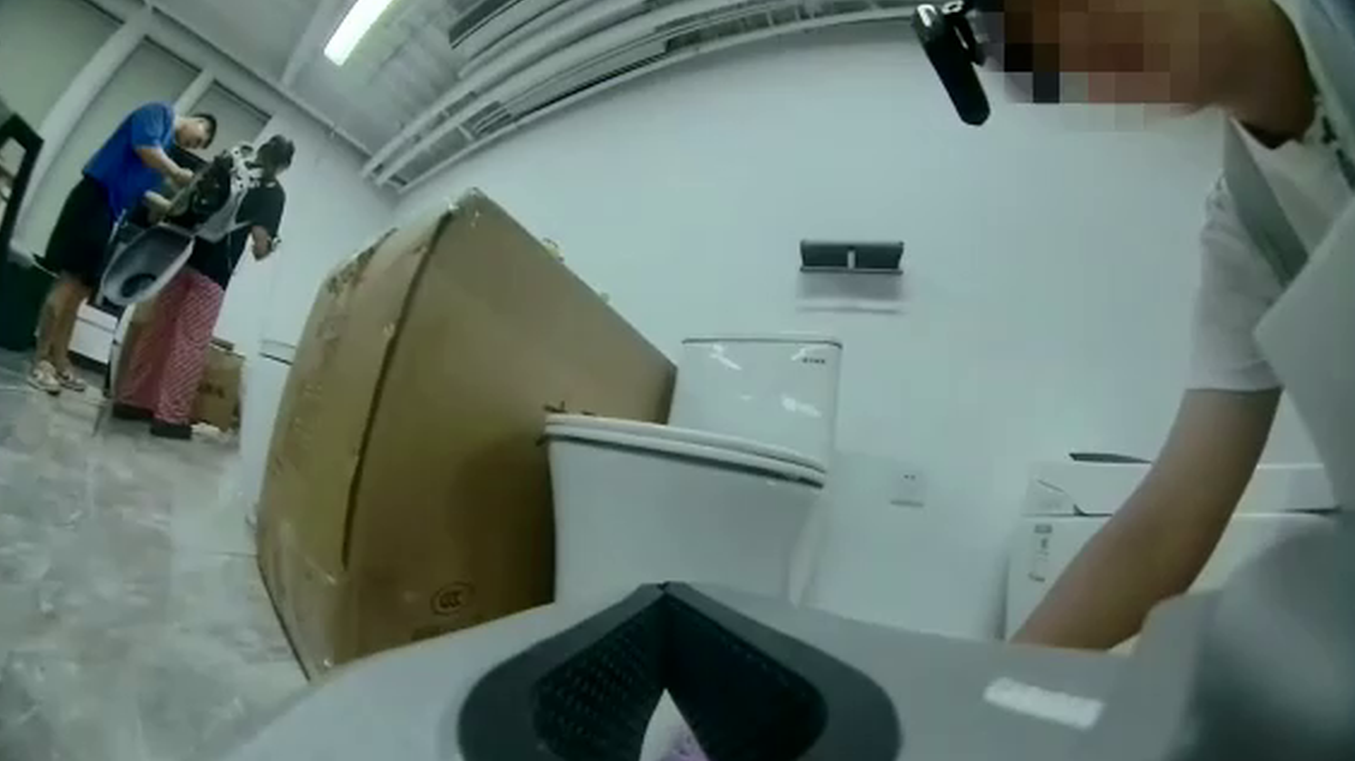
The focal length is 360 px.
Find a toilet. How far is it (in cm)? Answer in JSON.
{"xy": [707, 495], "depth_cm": 31.2}
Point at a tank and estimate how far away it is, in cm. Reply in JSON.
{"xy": [767, 390], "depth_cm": 73.2}
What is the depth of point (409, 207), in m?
2.74
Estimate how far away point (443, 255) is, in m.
0.35
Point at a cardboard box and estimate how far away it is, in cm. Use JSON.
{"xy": [404, 517], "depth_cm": 33.3}
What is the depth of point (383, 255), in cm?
37.9
